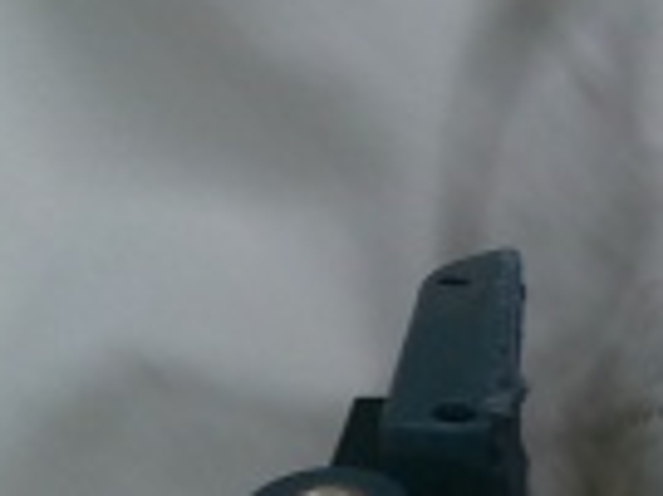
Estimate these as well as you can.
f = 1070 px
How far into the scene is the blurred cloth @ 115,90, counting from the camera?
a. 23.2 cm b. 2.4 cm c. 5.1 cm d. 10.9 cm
a
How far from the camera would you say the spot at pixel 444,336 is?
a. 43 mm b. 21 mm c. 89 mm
c
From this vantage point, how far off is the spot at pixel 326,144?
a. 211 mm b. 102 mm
a
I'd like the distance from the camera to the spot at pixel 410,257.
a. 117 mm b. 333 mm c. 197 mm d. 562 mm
c
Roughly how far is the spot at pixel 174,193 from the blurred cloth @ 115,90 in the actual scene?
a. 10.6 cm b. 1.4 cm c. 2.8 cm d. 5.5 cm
c
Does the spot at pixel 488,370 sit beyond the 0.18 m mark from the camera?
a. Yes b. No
b
